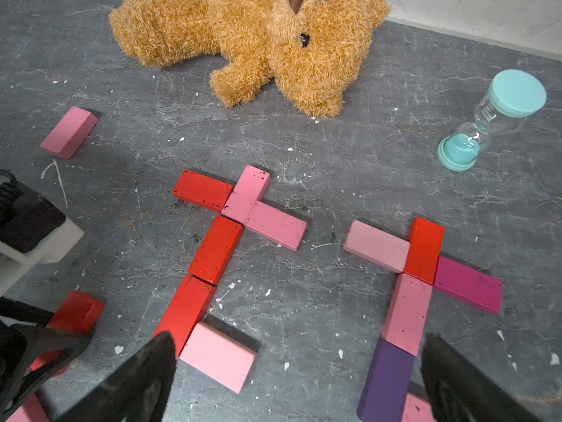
the light pink block seen at (214, 354) forward offset from the fingertips along the gripper's axis: 76 millimetres
fingertip-to-purple block seen at (380, 409) displacement: right: 63 millimetres, down: 142 millimetres and forward: 48 millimetres
Vertical direction from the gripper axis to the light pink block seen at (214, 354) in wrist view: down
